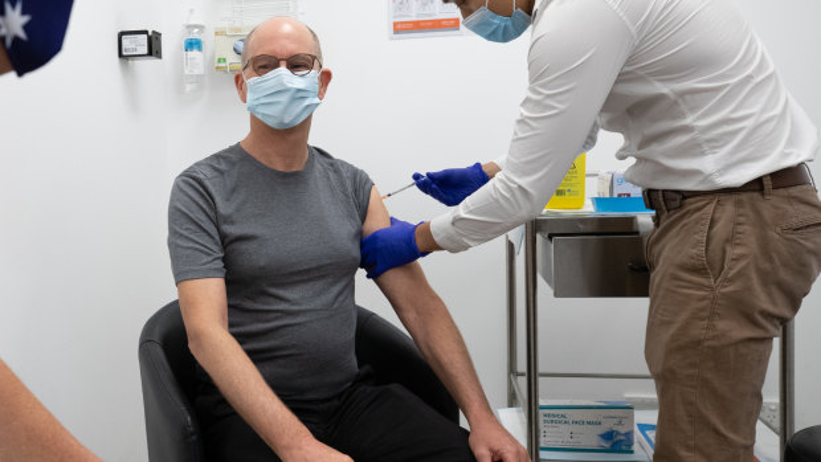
1. So how far away from us is the man's eyeglasses in this picture? (in m) No need to be exact.
1.5
2. How far does the plastic bottle @ [193, 53] extend at its longest? (in m) No need to be exact.
0.2
3. From the image, estimate how long the small white box @ [585, 426] really is. (in m) No need to be exact.
0.2
4. Find the distance between the plastic bottle @ [193, 53] and the camera. (in m) No need to be exact.
2.2
5. Could you tell me whether the plastic bottle @ [193, 53] would fit into a gap 0.1 metres wide? (yes/no)
Yes.
